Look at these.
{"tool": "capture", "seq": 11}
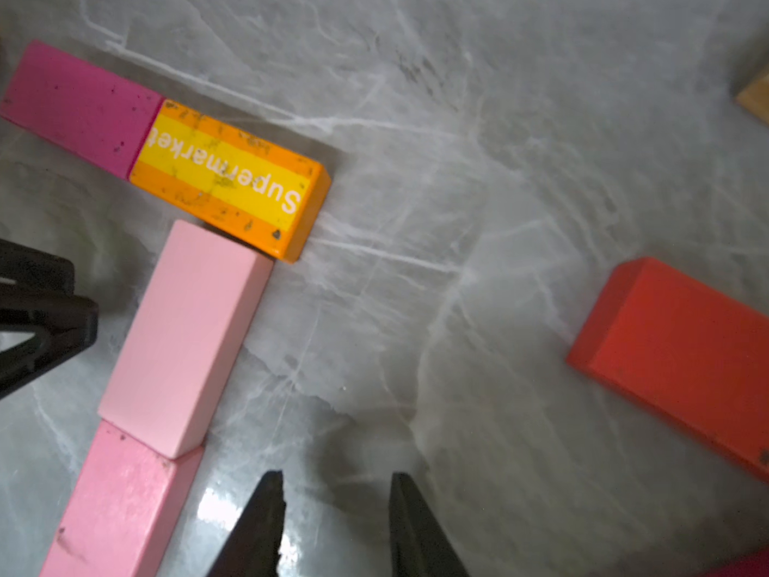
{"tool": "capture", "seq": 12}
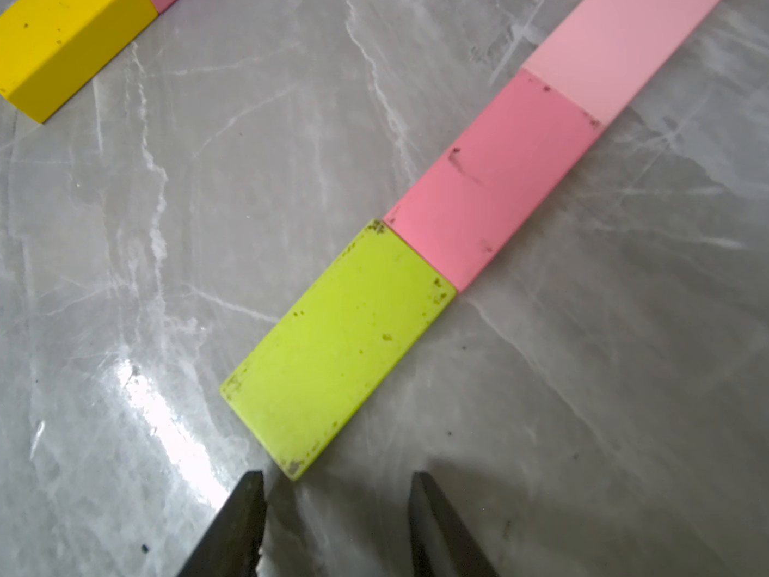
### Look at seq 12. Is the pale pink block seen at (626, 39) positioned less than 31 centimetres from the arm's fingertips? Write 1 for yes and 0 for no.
1

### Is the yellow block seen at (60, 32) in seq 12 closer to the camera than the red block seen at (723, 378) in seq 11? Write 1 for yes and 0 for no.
0

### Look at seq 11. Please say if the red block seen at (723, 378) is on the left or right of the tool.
right

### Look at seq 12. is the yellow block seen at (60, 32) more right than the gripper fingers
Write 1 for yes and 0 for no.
0

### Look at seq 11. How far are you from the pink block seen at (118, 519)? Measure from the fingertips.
6.5 centimetres

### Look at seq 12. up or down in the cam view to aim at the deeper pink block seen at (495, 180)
up

